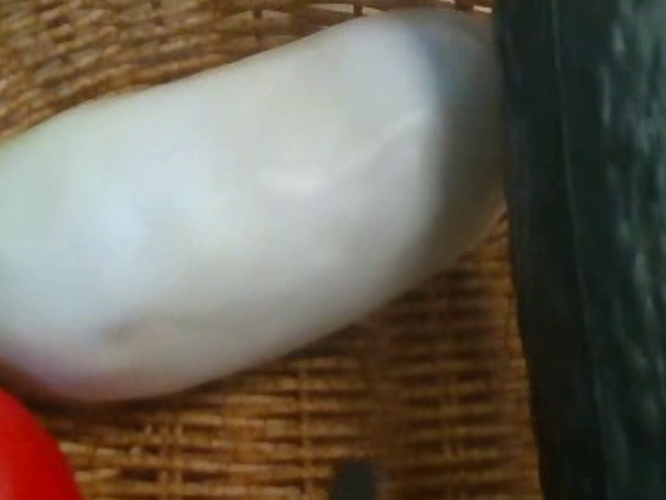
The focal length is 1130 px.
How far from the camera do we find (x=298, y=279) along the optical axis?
8.55 inches

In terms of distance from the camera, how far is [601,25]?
183mm

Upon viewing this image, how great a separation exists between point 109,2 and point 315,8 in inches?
1.86

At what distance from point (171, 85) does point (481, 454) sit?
0.10m

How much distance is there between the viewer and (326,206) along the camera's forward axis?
21.6 cm

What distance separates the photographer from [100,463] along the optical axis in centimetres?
24.0

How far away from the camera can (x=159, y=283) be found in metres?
0.21

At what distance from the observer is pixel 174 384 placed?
0.23 m

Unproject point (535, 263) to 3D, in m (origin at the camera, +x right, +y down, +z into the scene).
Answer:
(0.035, 0.002, 0.192)

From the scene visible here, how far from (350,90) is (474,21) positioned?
3.3 cm

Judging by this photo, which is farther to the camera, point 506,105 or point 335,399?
point 335,399

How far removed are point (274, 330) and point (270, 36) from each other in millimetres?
87

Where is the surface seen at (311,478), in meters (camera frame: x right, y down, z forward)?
(-0.005, 0.049, 0.240)

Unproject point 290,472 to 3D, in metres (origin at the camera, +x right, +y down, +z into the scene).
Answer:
(-0.009, 0.047, 0.240)

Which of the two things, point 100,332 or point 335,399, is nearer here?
point 100,332

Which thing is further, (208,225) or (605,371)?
(208,225)

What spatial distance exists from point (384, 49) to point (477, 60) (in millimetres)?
19

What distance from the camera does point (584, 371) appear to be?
0.18m

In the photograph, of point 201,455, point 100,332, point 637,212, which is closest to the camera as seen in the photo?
point 637,212

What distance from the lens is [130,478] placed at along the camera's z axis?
9.47 inches

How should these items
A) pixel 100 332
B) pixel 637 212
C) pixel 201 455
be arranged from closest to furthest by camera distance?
pixel 637 212 < pixel 100 332 < pixel 201 455

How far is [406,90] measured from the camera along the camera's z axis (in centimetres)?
22.3
